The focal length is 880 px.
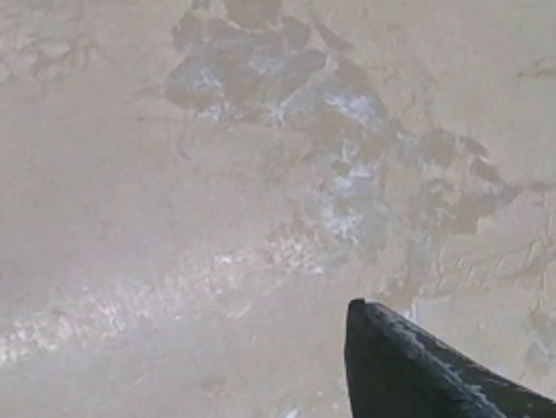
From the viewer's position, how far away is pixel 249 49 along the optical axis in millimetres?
398

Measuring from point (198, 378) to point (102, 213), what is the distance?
76 mm

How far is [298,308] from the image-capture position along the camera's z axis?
368 mm

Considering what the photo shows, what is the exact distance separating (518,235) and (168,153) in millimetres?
167

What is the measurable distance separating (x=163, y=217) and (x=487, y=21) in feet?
0.669

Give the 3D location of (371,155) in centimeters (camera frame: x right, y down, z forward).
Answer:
(4.0, -2.4, 40.5)

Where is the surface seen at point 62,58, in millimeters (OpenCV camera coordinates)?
(-93, -64, 363)

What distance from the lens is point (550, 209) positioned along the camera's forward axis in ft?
1.417

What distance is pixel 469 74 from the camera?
1.443ft

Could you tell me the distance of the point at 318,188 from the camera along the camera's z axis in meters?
0.390

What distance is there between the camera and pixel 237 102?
388 mm

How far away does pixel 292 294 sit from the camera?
0.369 meters

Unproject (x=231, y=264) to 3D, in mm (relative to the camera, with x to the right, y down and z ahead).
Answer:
(-21, 22, 363)

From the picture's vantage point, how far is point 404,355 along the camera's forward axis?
120 millimetres

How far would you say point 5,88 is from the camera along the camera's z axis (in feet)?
1.145
